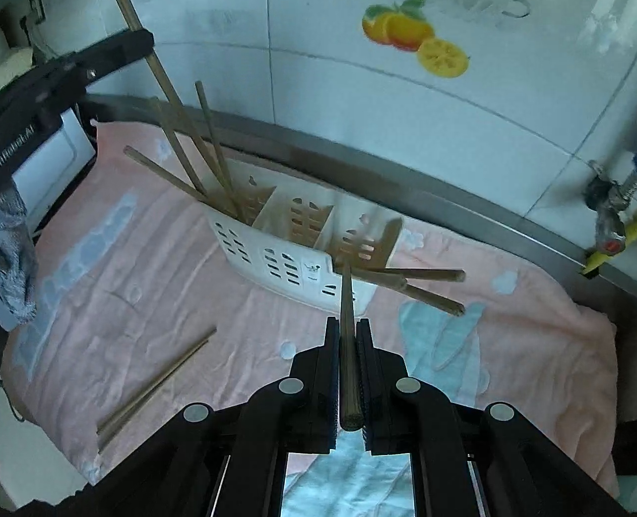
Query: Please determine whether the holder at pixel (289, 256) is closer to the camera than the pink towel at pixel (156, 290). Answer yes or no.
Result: Yes.
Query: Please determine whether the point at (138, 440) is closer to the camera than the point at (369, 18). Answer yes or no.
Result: No.
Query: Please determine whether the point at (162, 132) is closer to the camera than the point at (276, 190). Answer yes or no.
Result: No.
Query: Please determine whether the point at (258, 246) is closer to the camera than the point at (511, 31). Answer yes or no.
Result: No.
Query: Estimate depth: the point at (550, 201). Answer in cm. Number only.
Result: 26.5
